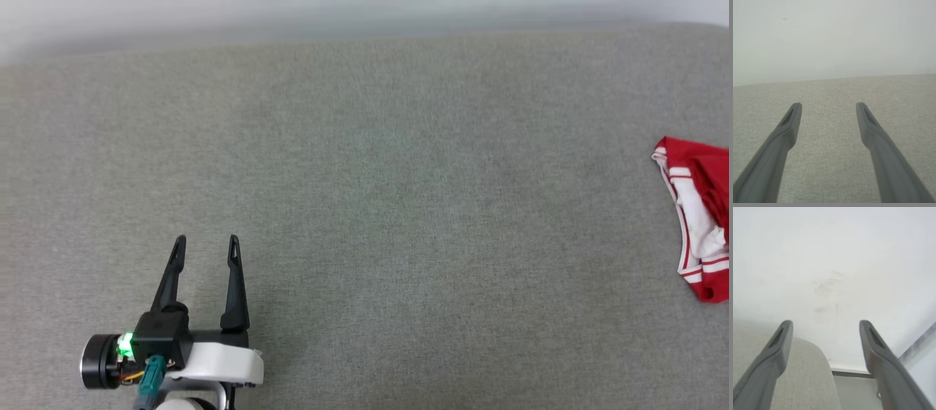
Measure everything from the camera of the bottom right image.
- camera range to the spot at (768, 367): 0.071 m
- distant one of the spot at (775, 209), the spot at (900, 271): The spot at (900, 271)
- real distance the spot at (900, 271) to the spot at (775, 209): 0.389 m
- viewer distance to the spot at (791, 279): 0.480 m
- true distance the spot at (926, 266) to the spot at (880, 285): 0.149 m
